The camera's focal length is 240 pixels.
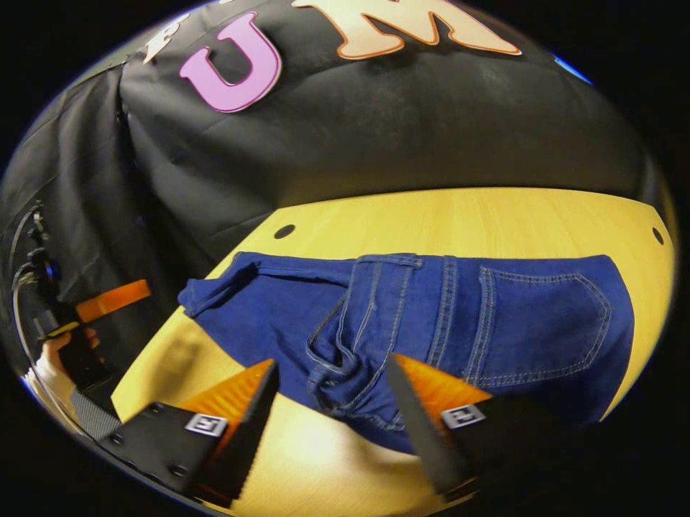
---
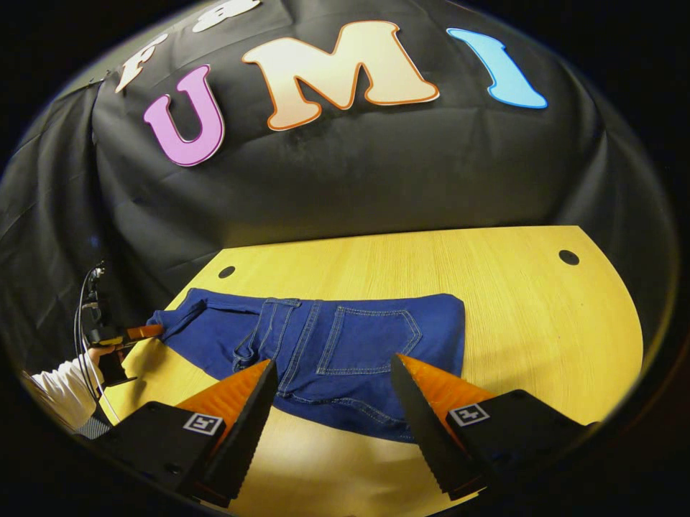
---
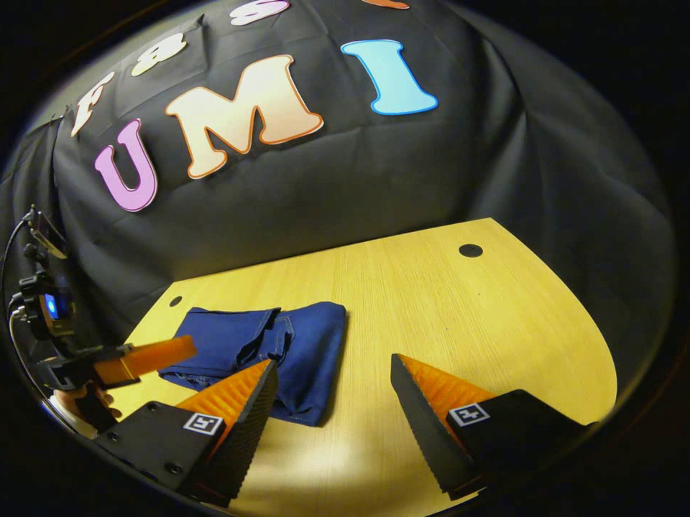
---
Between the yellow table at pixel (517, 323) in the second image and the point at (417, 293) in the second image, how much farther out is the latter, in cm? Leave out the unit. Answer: 12.5
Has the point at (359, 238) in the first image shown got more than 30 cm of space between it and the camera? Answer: Yes.
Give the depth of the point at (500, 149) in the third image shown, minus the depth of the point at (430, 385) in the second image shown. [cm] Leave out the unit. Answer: 37.8
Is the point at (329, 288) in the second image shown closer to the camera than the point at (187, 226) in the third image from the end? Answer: Yes.
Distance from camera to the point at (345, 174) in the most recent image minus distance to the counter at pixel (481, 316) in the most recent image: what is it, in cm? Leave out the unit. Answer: 21.7
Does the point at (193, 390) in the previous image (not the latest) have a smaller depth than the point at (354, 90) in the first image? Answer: Yes.
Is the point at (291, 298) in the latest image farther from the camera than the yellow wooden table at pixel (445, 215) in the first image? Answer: Yes.
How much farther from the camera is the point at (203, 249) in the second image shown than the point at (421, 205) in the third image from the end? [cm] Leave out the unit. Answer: 27.0
